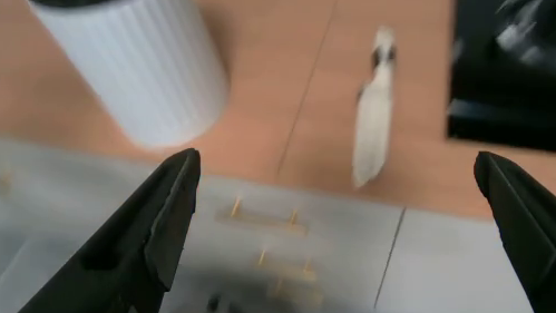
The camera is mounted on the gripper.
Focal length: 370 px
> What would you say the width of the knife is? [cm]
4.2 cm
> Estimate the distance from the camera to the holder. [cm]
34.8 cm
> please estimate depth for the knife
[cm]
43.2 cm
